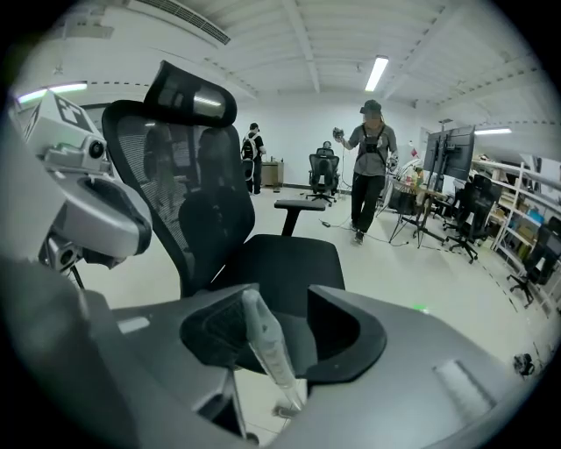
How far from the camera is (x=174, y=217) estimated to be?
27.5 cm

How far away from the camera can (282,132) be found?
10.400 ft

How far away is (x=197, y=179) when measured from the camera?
340 millimetres

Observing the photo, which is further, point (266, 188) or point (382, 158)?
point (266, 188)

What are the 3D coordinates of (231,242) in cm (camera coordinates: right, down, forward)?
(-20.7, 8.2, 49.3)

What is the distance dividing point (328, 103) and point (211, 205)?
3762 mm

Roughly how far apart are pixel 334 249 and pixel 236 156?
60.0 cm

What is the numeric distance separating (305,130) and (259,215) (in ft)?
8.51

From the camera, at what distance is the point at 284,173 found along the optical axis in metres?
3.64

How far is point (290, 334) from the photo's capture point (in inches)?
11.01

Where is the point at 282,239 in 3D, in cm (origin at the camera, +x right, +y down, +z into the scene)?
(-1.1, 9.0, 64.4)

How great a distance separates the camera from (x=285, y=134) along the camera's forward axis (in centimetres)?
317.0

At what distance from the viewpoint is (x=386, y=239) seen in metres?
1.43

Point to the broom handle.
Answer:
(267, 346)

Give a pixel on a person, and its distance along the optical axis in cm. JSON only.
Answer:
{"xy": [372, 159], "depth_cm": 114.8}

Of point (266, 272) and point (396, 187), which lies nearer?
point (266, 272)

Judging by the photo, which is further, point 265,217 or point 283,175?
point 283,175

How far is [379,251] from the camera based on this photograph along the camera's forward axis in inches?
48.70

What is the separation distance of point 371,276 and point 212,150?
132.3cm
